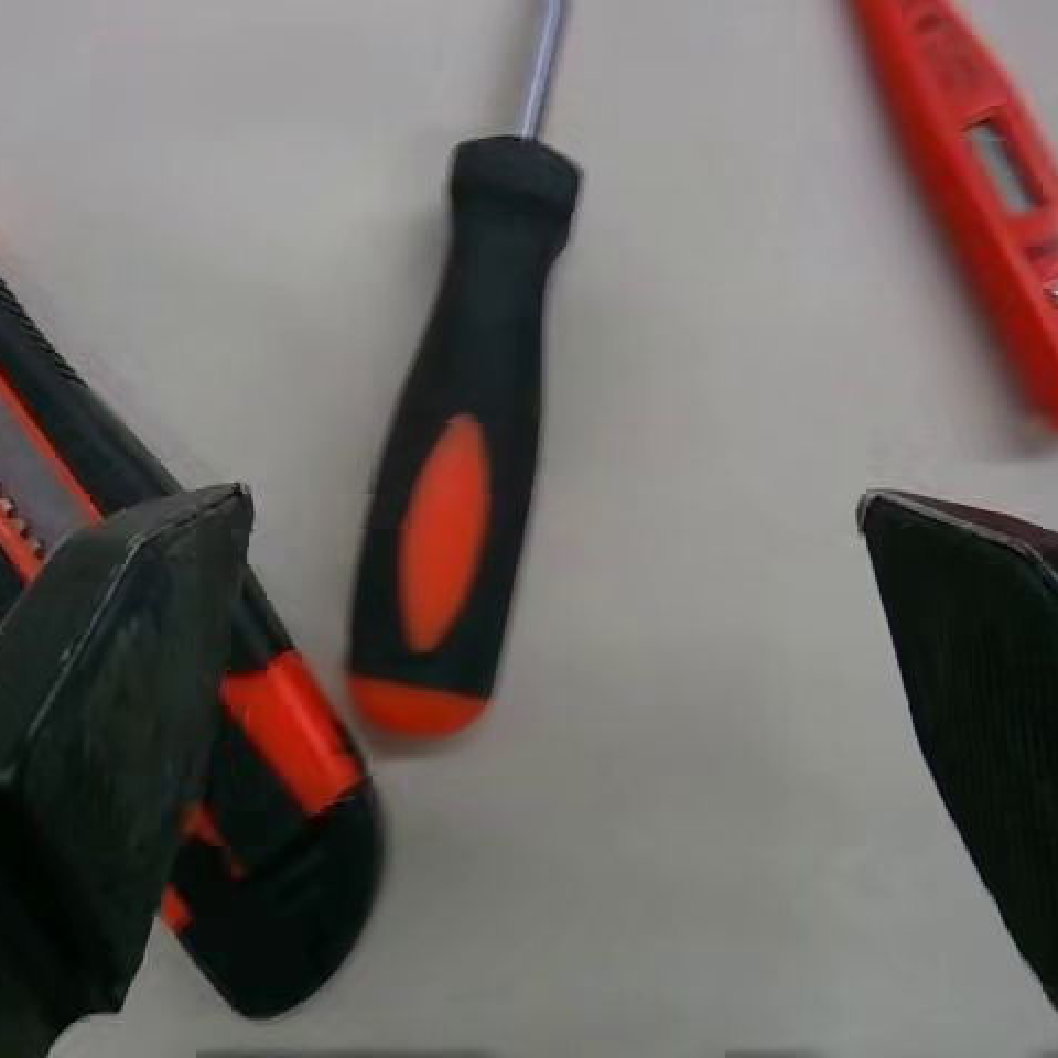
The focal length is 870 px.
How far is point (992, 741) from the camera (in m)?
0.074
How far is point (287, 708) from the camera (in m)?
0.141
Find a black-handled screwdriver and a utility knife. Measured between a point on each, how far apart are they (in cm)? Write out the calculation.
Black-handled screwdriver: pixel (459, 419), depth: about 14.4 cm
Utility knife: pixel (7, 466), depth: about 14.7 cm
Difference in the image plane: about 7.8 cm
Depth difference = 14.7 - 14.4 = 0.3 cm
Total distance = sqrt(difference in the image plane^2 + depth difference^2) = sqrt(7.8^2 + 0.3^2) = 7.8 cm
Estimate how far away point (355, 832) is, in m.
0.143
